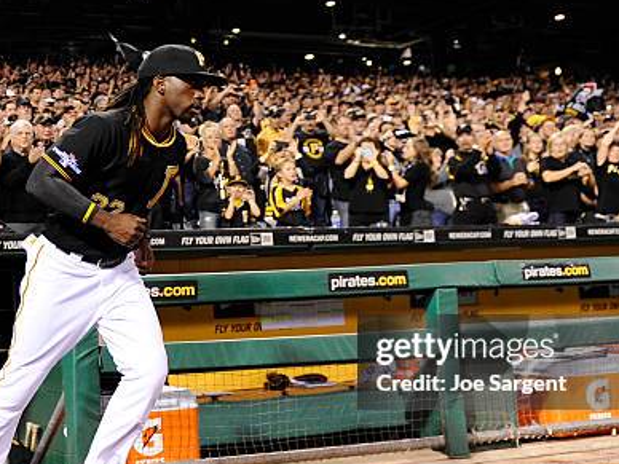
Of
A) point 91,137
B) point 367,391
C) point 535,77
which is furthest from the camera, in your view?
point 535,77

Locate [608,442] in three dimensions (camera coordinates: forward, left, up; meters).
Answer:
(6.76, -1.85, -1.30)

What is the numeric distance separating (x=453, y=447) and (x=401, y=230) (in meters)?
4.04

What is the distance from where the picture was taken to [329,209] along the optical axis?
11.8 meters

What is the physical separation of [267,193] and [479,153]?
2.37 m

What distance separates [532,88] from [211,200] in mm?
15588

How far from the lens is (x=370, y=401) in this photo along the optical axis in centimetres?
682

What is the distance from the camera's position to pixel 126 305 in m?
4.58

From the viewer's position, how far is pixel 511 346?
676 cm

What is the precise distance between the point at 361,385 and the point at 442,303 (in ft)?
2.56

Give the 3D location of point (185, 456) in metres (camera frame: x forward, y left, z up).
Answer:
(6.14, 0.70, -1.28)

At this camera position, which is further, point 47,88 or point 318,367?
point 47,88

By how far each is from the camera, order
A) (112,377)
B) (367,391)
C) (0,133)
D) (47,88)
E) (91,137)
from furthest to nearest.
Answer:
(47,88) → (0,133) → (367,391) → (112,377) → (91,137)

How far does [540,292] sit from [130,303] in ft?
19.9

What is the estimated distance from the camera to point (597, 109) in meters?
20.0

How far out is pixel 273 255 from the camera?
959cm

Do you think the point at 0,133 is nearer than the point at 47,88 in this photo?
Yes

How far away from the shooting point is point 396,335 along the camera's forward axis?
6.76m

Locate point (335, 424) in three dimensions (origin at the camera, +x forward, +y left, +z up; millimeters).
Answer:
(6760, -164, -1205)

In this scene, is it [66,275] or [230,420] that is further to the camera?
[230,420]

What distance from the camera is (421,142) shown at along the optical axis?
460 inches

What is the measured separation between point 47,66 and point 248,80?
3.87 meters

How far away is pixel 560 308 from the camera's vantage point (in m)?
9.87
